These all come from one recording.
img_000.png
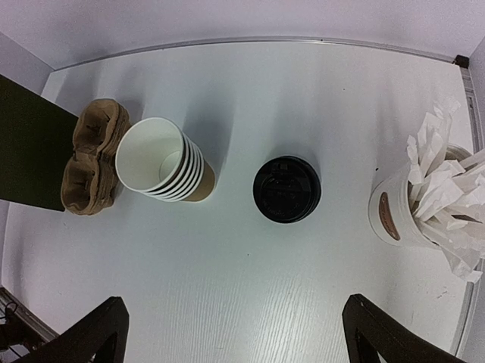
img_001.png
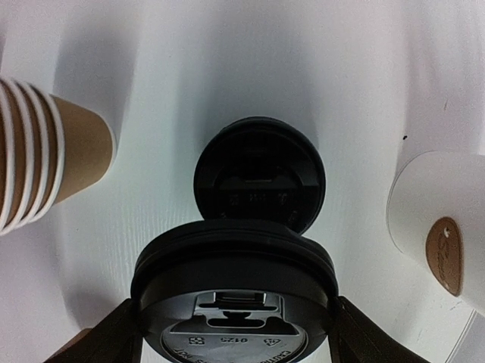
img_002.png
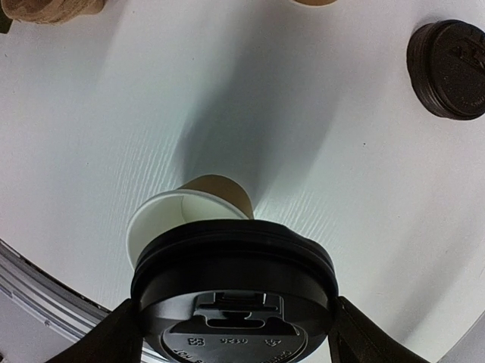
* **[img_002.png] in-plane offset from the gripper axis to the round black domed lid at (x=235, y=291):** Left by 0.0 centimetres; up by 2.8 centimetres
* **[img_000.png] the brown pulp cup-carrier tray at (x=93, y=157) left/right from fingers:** Left by 24.9 centimetres
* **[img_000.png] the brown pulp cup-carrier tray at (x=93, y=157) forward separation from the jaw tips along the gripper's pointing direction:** 32.8 centimetres
